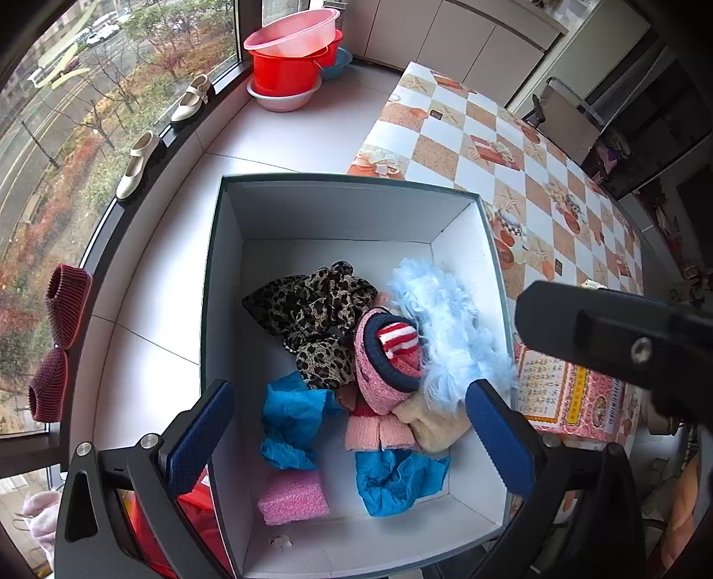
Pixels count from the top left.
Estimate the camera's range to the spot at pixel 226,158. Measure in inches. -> about 35 inches
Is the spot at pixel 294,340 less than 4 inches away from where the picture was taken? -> no
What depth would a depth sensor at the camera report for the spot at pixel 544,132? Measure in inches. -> about 35 inches
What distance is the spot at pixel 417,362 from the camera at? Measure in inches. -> about 7 inches
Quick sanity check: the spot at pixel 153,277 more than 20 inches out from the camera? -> yes
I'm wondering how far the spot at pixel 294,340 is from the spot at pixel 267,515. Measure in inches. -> about 5 inches
